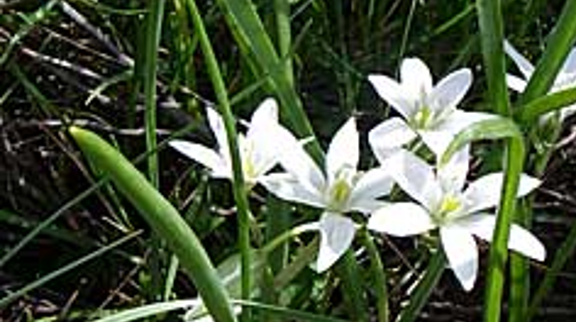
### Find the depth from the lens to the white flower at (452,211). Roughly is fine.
around 22 in

